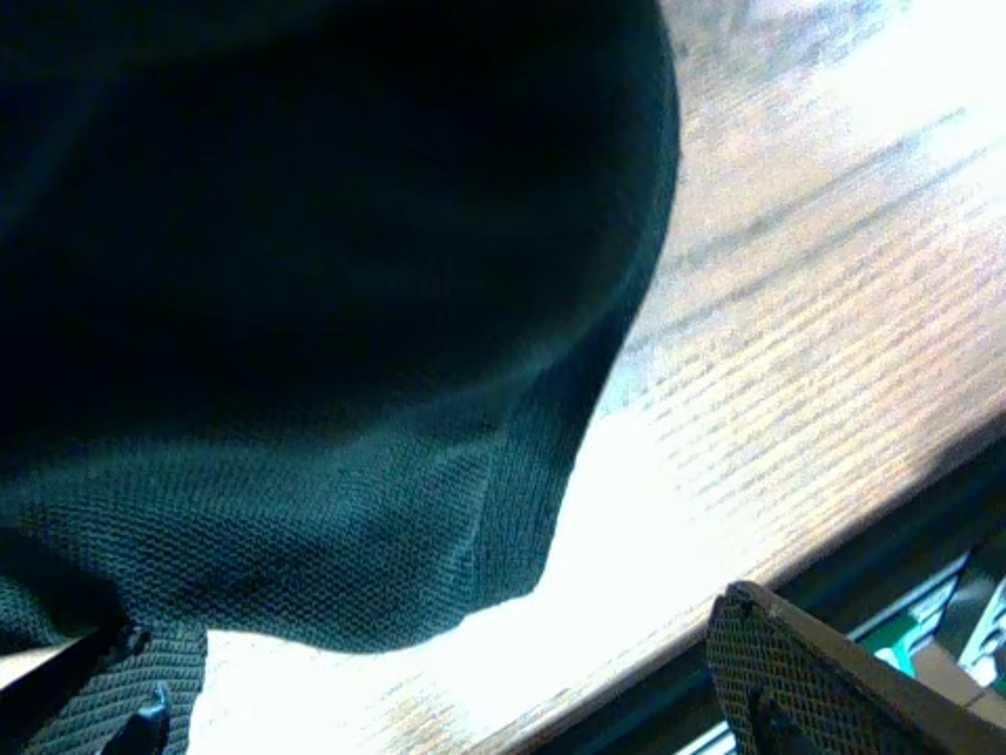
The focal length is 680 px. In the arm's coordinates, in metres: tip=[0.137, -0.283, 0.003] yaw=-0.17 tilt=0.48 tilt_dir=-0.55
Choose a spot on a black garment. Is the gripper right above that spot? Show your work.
Black garment: at (223, 250)
Going straight down, the gripper lands at: (426, 573)
Gap right in the image ≈ -0.018 m
Gap up in the image ≈ 0.053 m
Image right, in the arm's axes = (cos(yaw), sin(yaw)) = (cos(-0.17), sin(-0.17)) = (0.986, -0.169)
Image up, in the arm's axes = (-sin(yaw), cos(yaw)) = (0.169, 0.986)
Move = gap right * image right + gap up * image up = -0.018 * (0.986, -0.169) + 0.053 * (0.169, 0.986) = (-0.009, 0.055) m
New position = tip + move = (0.137, -0.283) + (-0.009, 0.055) = (0.128, -0.228) m
Length of the move = sqrt((-0.009)^2 + 0.055^2) = 0.056 m
Lined up (within 0.02 m)? 0.056 >= 0.02, so no
